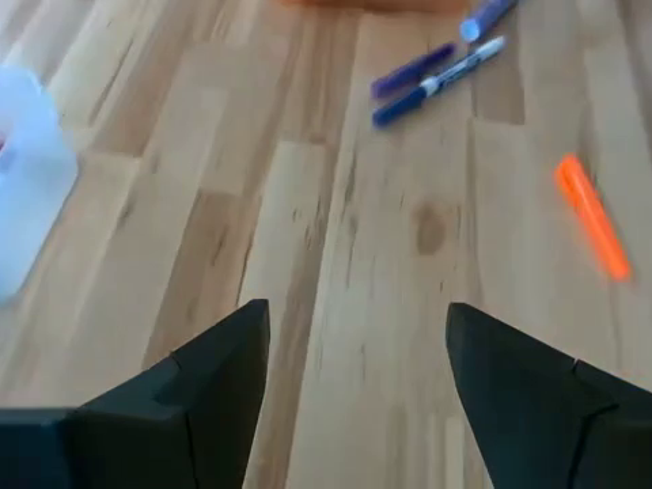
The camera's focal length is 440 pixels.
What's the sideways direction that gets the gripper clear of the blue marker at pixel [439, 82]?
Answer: Left
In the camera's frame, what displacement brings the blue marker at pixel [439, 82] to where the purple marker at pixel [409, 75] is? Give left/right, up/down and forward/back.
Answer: Left: 0.020 metres, up: 0.009 metres and forward: 0.010 metres
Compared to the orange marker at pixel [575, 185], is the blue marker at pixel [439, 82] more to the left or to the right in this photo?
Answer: Left
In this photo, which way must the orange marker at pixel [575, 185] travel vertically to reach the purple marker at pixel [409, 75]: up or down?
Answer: Up
